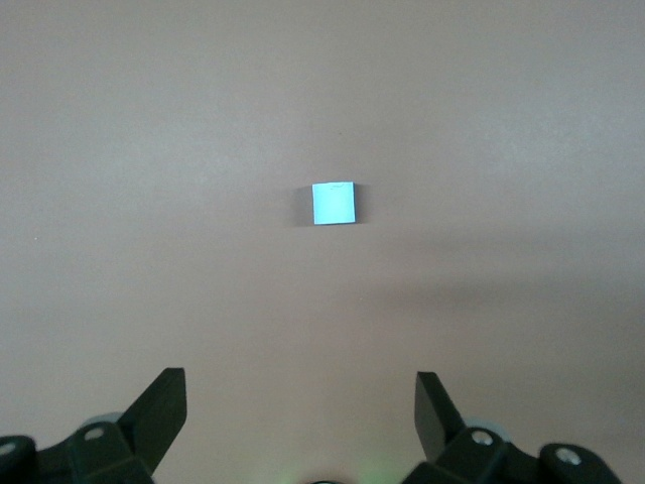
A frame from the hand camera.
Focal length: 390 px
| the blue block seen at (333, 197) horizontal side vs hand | right |
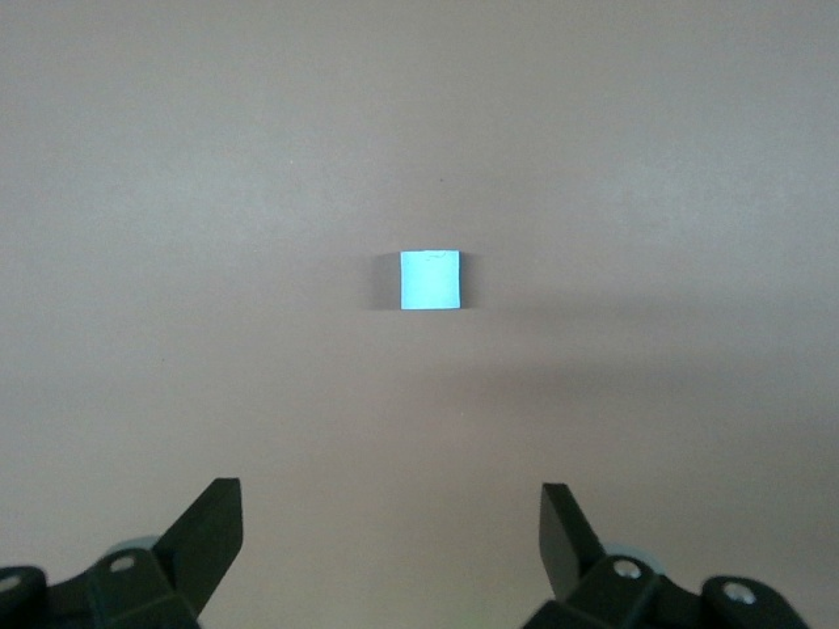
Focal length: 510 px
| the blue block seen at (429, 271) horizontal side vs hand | right |
